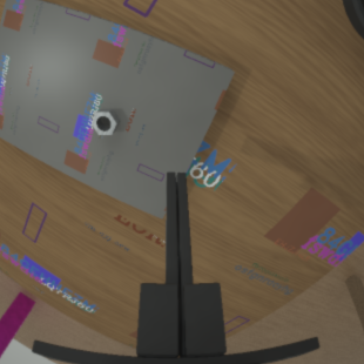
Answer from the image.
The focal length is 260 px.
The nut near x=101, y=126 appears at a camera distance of 0.203 meters.
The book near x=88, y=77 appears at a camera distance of 0.188 meters.
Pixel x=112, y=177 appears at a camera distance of 0.232 meters.
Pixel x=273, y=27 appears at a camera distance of 0.173 meters.
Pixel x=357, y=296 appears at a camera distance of 1.334 meters.
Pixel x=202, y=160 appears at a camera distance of 0.236 meters.
